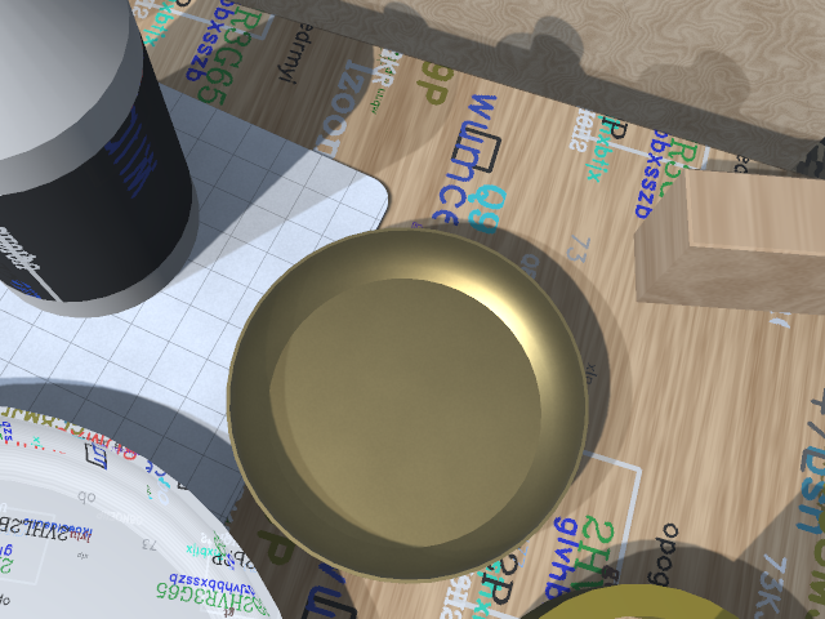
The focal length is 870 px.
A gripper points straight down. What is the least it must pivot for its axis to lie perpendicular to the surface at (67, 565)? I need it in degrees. 0°
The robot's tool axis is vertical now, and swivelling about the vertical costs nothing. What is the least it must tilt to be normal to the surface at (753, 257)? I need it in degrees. 89°
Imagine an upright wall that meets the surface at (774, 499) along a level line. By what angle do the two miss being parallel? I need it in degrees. 90°
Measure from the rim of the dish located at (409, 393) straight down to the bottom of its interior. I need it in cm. 1.7 cm
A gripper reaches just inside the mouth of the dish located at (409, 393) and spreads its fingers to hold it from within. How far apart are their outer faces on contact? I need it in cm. 10.0 cm
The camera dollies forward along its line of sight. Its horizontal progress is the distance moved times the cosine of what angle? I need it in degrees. 71°
